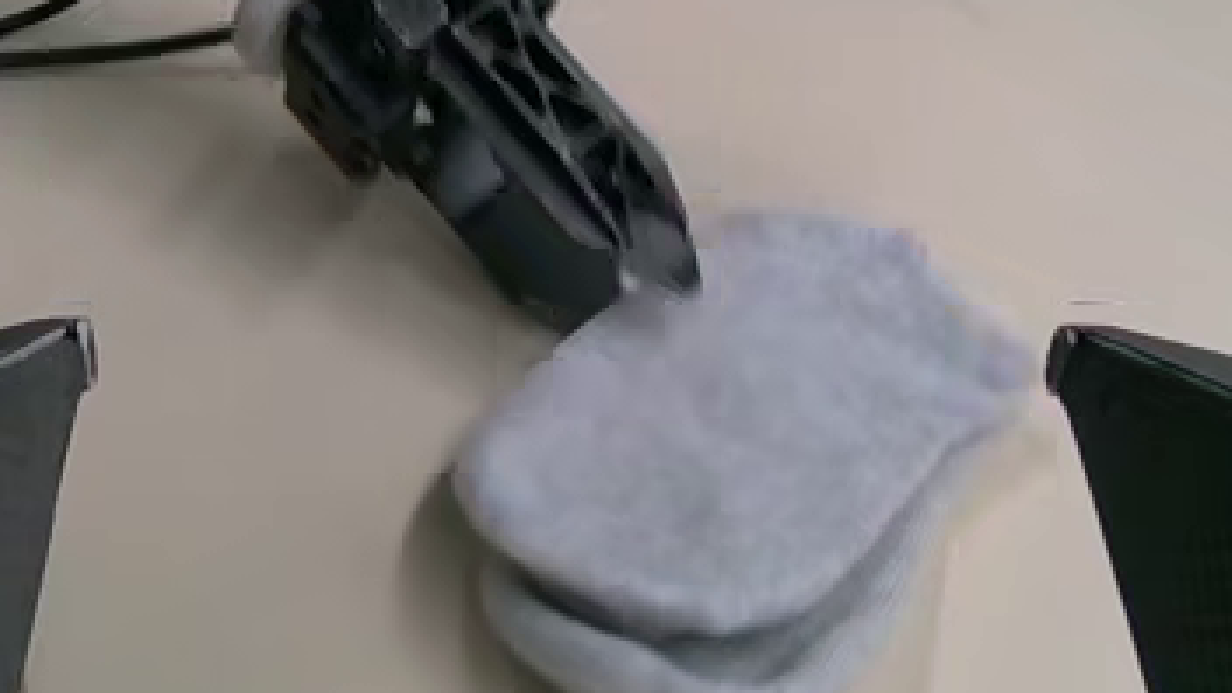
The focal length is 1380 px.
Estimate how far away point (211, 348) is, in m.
0.302
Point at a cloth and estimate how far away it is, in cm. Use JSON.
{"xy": [701, 495], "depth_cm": 24.7}
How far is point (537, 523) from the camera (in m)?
0.233
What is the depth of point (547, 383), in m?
0.270
